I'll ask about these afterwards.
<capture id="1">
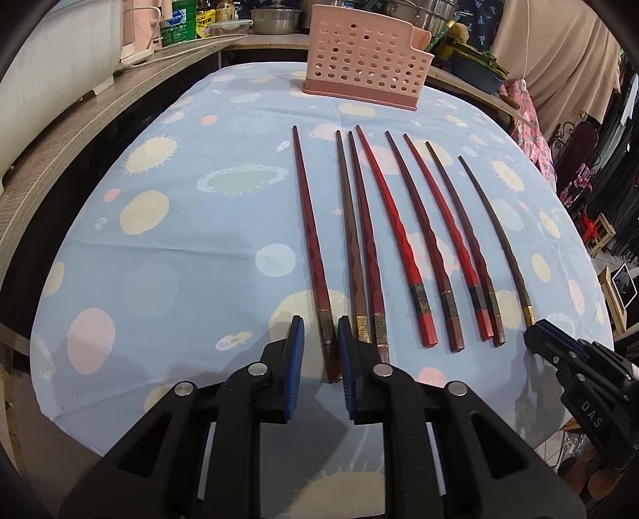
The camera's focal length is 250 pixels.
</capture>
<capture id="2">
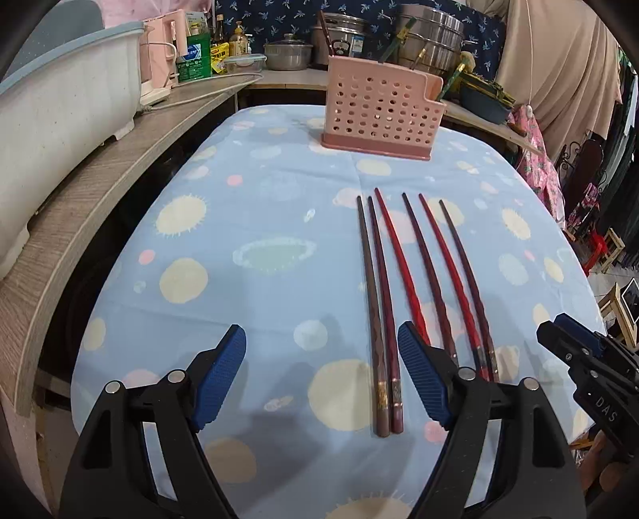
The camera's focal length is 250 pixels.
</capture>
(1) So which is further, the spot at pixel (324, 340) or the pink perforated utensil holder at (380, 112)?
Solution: the pink perforated utensil holder at (380, 112)
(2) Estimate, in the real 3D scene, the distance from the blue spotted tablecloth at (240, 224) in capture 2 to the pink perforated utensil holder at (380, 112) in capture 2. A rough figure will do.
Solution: 0.25 meters
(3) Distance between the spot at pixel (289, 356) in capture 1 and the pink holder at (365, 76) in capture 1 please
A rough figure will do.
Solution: 0.37 meters
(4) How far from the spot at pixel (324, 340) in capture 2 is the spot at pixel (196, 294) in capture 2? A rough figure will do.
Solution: 0.11 meters
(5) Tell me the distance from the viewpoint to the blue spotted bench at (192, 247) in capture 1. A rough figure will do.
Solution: 0.15 meters
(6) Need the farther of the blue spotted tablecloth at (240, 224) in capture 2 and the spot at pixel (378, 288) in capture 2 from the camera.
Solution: the blue spotted tablecloth at (240, 224) in capture 2
